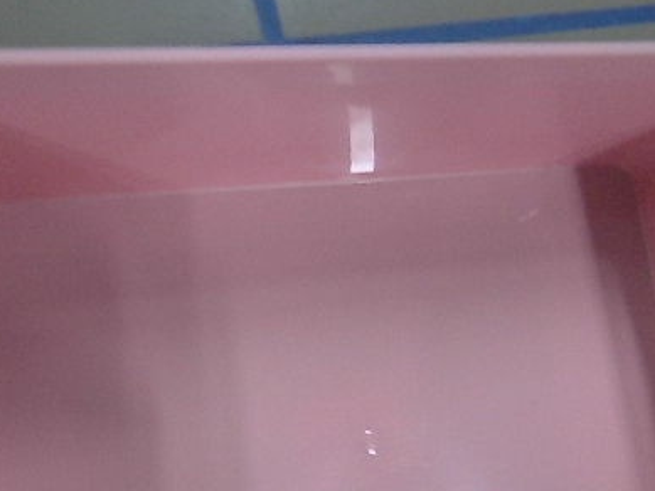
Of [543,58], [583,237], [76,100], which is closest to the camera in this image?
[76,100]

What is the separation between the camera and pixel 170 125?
26.7cm

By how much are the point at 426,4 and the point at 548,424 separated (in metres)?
0.206

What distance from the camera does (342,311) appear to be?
331mm

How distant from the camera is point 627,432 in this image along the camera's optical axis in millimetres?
358

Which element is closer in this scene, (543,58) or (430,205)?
(543,58)

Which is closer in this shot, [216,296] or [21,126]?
[21,126]

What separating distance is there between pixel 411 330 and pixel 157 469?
12.1 cm

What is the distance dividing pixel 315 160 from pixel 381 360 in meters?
0.089

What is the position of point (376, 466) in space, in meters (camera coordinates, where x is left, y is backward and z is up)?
(-0.020, -0.319, -0.092)

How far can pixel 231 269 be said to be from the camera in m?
0.322

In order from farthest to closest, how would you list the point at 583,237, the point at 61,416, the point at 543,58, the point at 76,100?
the point at 583,237
the point at 61,416
the point at 543,58
the point at 76,100

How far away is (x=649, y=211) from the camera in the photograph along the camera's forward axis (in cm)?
38.9

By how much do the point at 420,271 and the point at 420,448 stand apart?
0.077 m

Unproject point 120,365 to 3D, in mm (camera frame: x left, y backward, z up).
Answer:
(80, -300, -47)

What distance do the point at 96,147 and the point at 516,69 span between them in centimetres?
14.6

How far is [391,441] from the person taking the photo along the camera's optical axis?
32.4 centimetres

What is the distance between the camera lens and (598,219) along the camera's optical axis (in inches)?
14.97

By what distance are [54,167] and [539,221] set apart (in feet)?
0.714

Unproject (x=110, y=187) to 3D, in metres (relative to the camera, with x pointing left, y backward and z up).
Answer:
(0.086, -0.308, 0.023)

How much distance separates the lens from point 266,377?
315mm

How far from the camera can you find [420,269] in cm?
34.7

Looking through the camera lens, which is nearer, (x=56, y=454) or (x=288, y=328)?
(x=56, y=454)
